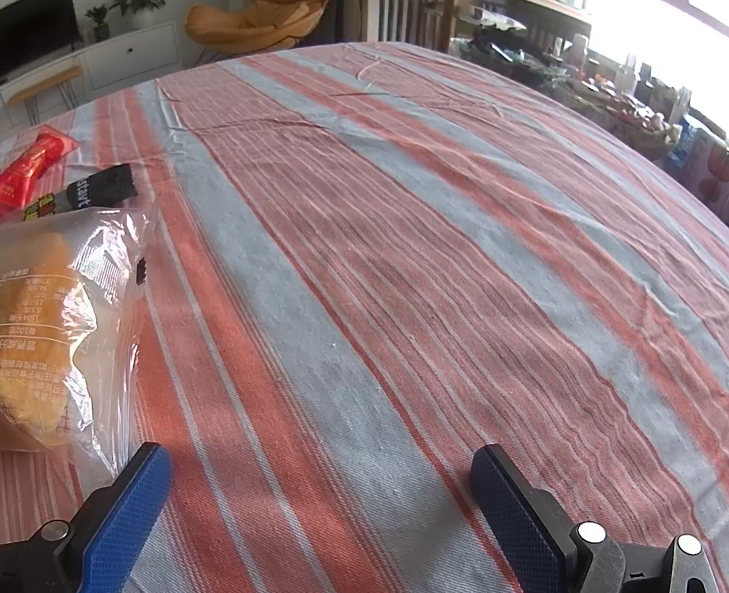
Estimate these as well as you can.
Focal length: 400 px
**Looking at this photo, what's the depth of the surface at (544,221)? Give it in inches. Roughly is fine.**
The camera is 8 in from the surface at (544,221).

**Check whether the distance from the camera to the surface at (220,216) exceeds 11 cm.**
yep

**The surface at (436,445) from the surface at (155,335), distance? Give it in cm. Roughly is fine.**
11 cm

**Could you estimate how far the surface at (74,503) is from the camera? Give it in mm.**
Around 89 mm.

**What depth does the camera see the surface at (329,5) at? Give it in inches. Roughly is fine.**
It's about 76 in away.

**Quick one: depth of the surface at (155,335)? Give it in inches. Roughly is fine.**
Depth: 5 in.

